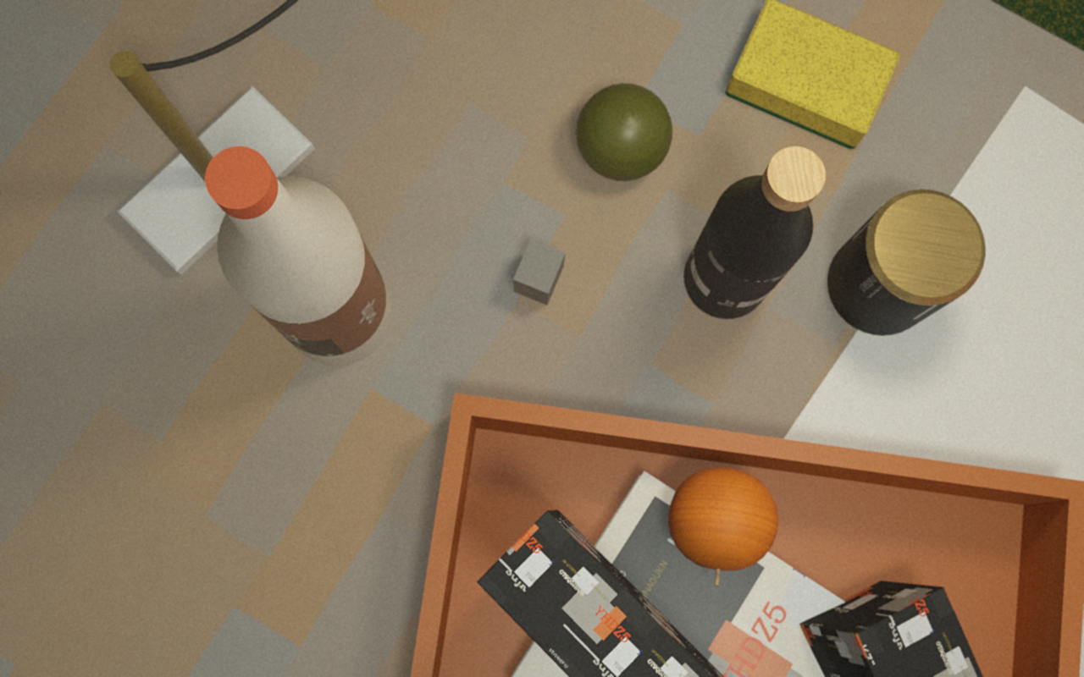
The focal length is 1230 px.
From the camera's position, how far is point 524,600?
23.97 inches

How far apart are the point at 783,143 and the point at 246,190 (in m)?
0.45

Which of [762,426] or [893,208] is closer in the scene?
[893,208]

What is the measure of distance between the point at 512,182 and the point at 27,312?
0.35m

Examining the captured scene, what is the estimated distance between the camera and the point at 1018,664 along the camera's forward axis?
806 millimetres

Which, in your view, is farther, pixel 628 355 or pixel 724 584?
pixel 628 355

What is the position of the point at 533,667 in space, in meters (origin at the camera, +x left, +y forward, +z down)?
(0.005, 0.778, 0.208)

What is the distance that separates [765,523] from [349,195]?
369mm

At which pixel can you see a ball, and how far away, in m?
(624,132), 0.816 m

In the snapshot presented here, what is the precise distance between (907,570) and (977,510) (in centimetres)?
6.4

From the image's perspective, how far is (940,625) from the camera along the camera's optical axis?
28.61 inches

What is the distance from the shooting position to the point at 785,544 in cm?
82.8

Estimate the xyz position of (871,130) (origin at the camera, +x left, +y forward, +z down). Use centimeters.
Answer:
(-23.7, 88.6, -15.0)

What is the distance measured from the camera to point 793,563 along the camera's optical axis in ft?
2.71

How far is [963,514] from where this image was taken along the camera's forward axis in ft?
2.73

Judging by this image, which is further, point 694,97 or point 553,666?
point 694,97

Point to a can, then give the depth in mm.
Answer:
[906, 262], 754 mm

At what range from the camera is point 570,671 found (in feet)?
1.98

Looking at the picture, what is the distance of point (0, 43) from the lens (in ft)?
2.92
